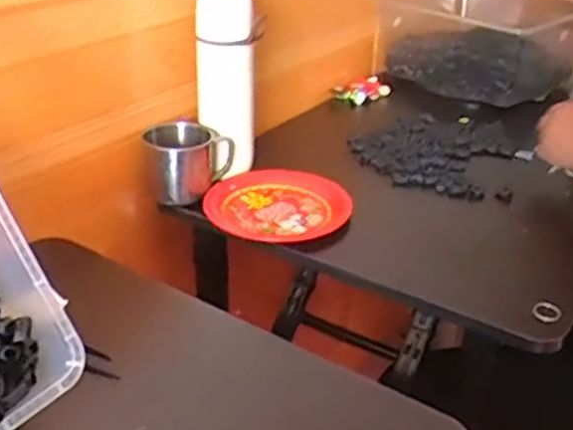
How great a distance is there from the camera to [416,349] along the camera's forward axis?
0.878 m

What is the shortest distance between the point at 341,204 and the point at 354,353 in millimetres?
186

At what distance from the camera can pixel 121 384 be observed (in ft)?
2.002

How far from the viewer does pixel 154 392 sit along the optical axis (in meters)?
0.608

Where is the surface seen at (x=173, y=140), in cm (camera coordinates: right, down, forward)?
(-13.6, -8.9, 88.5)

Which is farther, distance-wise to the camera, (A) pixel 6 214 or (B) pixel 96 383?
(B) pixel 96 383

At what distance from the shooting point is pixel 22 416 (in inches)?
19.27

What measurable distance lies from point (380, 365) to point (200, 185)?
306 mm

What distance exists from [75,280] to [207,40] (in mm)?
330

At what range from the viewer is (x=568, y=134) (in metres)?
0.867

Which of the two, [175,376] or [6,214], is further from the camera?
[175,376]

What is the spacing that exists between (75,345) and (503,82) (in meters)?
0.882

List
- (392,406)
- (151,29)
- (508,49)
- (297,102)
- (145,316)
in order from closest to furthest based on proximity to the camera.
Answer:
(392,406)
(145,316)
(151,29)
(508,49)
(297,102)

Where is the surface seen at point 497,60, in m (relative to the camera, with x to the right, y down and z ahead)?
(0.333, -0.243, 1.150)

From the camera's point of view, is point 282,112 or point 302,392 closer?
point 302,392

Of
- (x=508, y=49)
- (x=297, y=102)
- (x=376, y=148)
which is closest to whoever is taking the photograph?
(x=376, y=148)

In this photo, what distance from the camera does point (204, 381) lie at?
612mm

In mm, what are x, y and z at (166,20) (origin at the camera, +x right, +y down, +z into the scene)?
(-148, -240, 905)

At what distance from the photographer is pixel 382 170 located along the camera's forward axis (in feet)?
3.236

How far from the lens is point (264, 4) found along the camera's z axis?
115.3 cm

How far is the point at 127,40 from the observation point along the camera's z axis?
92.2cm

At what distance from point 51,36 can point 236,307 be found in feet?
1.639

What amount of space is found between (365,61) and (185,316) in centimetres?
78.0
